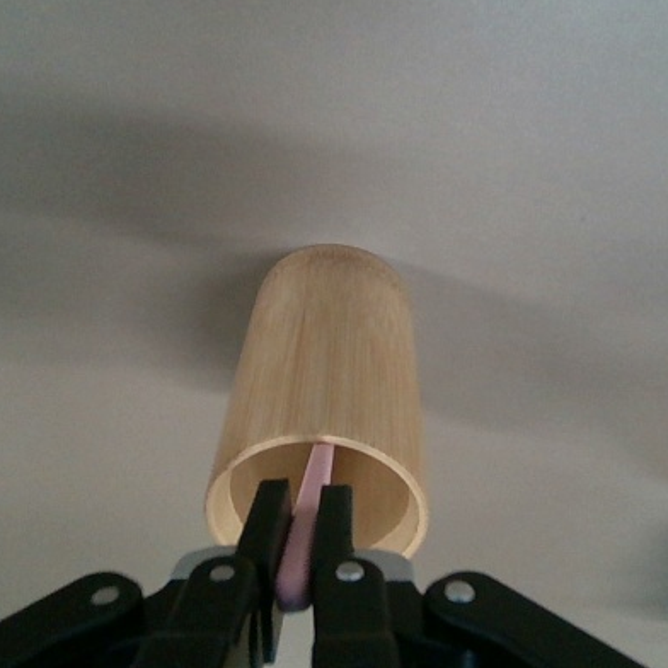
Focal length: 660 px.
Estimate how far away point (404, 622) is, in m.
0.109
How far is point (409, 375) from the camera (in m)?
0.250
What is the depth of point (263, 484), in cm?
15.7
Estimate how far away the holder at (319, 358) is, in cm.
24.0
